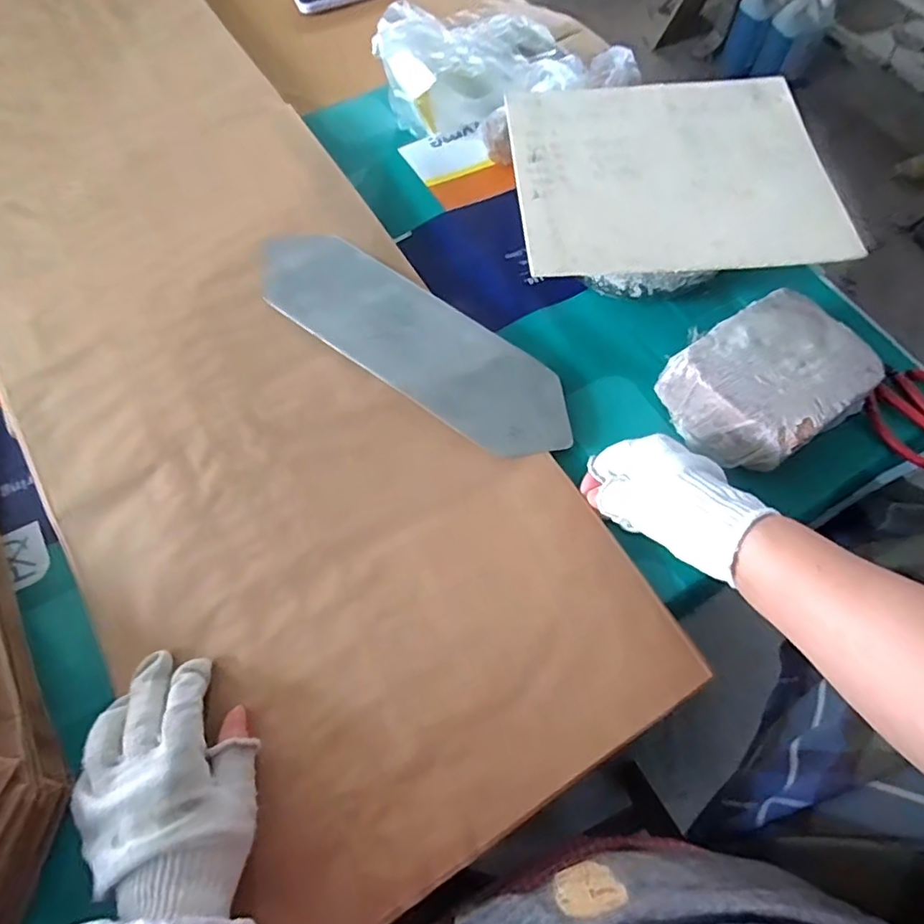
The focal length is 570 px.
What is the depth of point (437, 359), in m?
0.512
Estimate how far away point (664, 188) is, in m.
0.515
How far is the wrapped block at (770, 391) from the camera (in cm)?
47.1
